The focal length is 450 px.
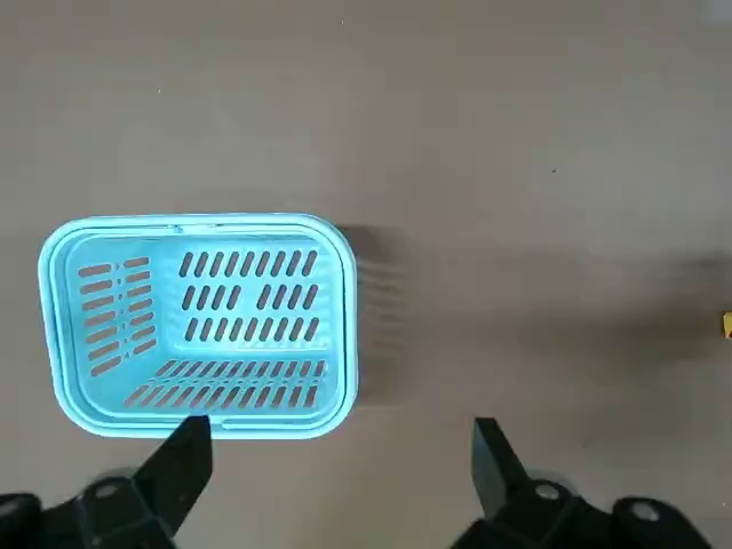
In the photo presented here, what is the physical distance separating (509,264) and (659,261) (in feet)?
0.667

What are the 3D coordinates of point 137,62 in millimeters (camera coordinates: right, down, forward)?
(-305, -290, 582)

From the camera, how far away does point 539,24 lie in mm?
557

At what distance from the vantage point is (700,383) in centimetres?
62.5

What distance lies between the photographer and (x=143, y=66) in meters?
0.583

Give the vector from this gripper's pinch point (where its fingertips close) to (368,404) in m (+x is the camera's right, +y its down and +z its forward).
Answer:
(0.010, 0.130, 0.493)

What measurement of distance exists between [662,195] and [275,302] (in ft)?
1.785

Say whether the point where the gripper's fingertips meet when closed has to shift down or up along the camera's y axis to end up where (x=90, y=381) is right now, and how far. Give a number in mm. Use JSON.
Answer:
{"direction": "down", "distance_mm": 63}

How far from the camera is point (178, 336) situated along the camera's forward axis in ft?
2.097

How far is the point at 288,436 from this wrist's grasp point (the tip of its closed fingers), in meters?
0.334

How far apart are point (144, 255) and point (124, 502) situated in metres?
0.562

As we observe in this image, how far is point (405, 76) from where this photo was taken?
573mm

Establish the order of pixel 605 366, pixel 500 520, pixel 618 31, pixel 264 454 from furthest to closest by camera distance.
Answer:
1. pixel 264 454
2. pixel 605 366
3. pixel 618 31
4. pixel 500 520

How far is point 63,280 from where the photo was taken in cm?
46.0

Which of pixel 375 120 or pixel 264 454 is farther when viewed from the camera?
pixel 264 454

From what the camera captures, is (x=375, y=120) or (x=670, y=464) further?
(x=670, y=464)

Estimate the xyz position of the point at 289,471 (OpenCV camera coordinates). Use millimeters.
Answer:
(-118, 291, 672)

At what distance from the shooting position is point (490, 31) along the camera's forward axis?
561 millimetres

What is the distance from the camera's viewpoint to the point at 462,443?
65.5 cm

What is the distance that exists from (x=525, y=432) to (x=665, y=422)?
0.658ft

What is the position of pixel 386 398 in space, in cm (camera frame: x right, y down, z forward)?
(2.6, 17.2, 64.7)

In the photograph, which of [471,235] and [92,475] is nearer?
[471,235]

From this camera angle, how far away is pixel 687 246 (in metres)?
0.594

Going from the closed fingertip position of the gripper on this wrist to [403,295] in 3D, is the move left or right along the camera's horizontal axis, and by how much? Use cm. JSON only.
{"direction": "right", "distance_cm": 5.7}

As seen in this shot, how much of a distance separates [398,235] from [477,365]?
218 mm

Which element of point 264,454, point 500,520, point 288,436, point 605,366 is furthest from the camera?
point 264,454

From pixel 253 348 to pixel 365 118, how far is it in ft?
1.161
